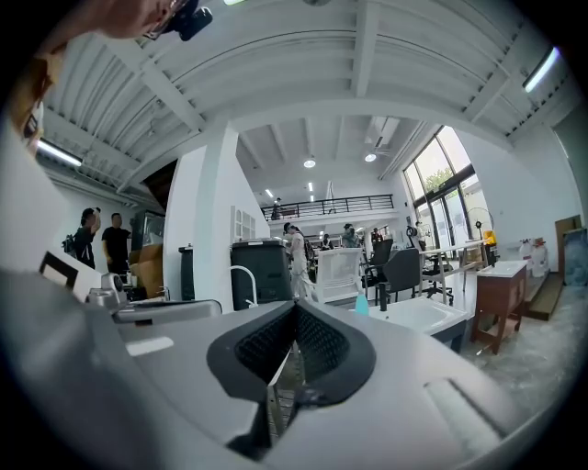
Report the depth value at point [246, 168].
Its depth is about 6.450 metres.
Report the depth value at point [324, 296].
Its depth is about 1.203 metres.
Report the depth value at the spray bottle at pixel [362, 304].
Its depth is about 0.722 metres.
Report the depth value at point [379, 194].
Its depth is about 6.095 metres.
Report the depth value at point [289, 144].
Its depth is about 5.476 metres.
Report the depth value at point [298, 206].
Its depth is about 6.937 metres.
